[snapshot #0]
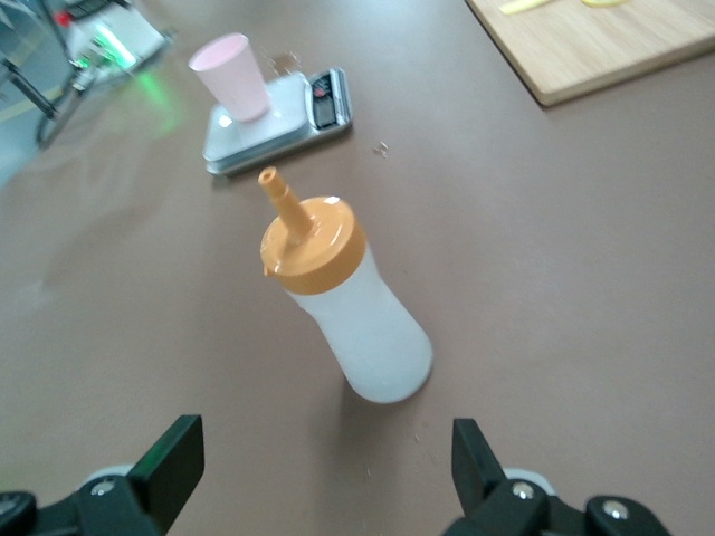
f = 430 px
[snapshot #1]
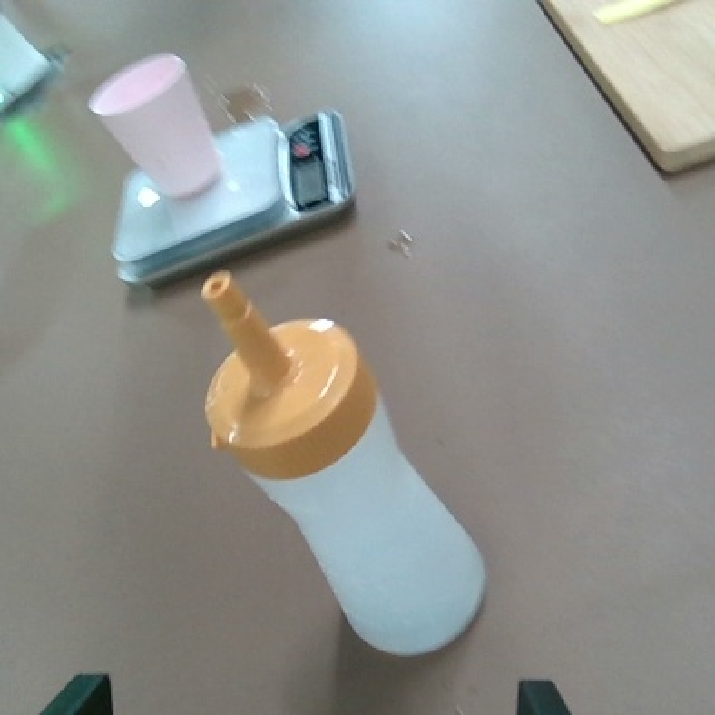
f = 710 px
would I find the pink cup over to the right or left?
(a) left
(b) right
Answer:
a
